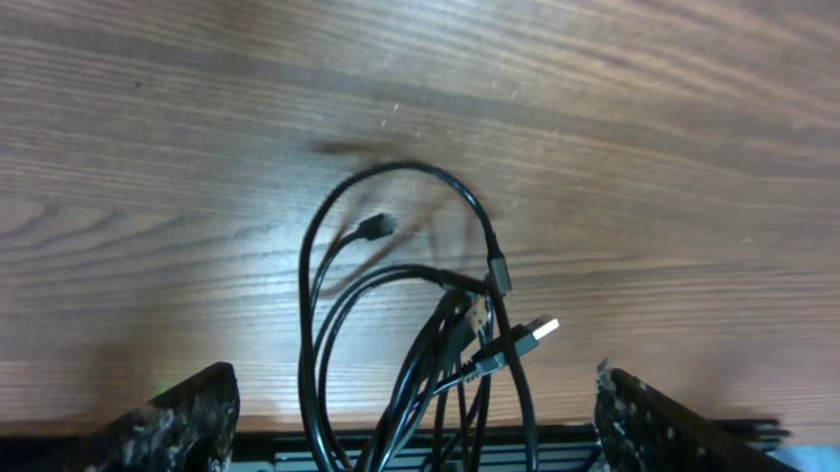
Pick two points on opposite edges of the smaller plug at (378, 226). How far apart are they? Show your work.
Physical span: about 2.3 cm
Opposite edges: (359, 233), (394, 221)
Span in pixels = sqrt((394 - 359)^2 + (233 - 221)^2) = 37 px
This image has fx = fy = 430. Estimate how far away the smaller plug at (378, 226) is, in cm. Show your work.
Distance = focal length * physical span / span in pixels = 430 * 2.3 / 37 = 26.7 cm
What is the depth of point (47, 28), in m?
0.182
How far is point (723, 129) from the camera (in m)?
0.265
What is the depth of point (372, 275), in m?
0.282
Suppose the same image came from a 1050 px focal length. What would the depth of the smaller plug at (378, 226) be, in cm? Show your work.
Distance = focal length * physical span / span in pixels = 1050 * 2.3 / 37 = 65.3 cm
